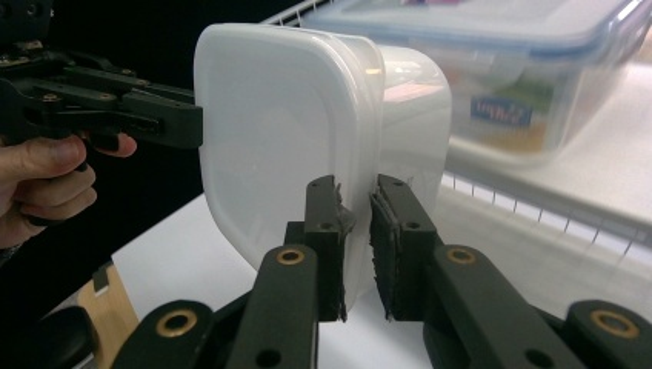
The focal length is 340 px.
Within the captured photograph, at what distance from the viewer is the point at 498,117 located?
172 millimetres

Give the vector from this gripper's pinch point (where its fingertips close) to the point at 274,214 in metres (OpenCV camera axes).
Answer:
(-0.035, 0.009, 0.058)

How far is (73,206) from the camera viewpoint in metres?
0.218

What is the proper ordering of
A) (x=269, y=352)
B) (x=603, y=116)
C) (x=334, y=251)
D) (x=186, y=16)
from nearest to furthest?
(x=269, y=352)
(x=334, y=251)
(x=603, y=116)
(x=186, y=16)

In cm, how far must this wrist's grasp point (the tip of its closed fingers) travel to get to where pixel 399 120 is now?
3.4

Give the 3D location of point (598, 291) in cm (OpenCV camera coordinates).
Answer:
(24.6, 9.6, 29.8)

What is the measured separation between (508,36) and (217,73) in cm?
13.9

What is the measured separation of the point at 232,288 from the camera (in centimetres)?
41.8

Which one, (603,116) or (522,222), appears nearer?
(603,116)

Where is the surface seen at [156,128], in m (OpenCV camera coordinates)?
(-0.090, -0.030, 0.177)

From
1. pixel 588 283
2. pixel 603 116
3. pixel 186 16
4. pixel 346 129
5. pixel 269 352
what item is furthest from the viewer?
pixel 186 16

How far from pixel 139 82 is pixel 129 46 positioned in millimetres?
934

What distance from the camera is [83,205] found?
0.224 meters

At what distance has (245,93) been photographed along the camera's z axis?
159 mm

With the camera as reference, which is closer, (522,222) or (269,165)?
(269,165)

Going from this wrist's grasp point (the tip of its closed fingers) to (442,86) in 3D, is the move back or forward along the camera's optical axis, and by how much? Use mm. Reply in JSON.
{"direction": "forward", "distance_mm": 33}

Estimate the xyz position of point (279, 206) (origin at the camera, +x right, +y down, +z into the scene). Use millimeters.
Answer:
(-23, 11, 166)

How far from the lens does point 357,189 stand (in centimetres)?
10.5

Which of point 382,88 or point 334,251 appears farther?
point 382,88

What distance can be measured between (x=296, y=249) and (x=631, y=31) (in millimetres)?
197

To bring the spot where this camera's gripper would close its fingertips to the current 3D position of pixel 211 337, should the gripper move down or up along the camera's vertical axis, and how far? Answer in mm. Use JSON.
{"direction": "down", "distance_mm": 18}

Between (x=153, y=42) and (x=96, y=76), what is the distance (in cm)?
95.2

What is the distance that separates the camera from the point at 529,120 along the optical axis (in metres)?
0.164

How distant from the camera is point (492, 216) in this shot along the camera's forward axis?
15.17 inches

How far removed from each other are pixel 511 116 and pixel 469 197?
267mm

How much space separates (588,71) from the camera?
147mm

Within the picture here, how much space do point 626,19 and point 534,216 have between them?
284 mm
